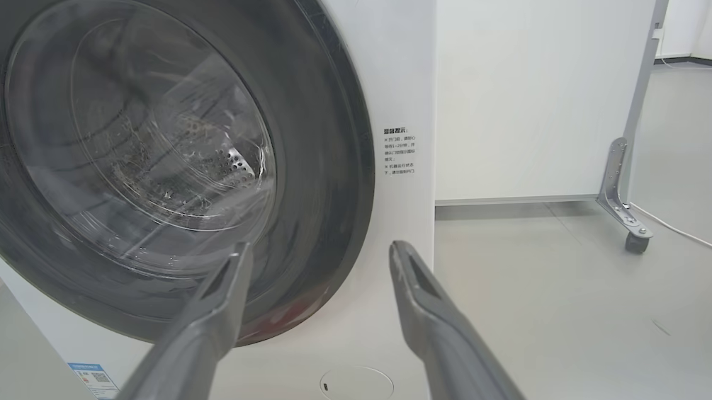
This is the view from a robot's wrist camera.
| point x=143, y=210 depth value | 44.6cm |
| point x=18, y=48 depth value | 31.9cm |
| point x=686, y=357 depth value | 60.5cm |
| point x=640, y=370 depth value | 59.3cm |
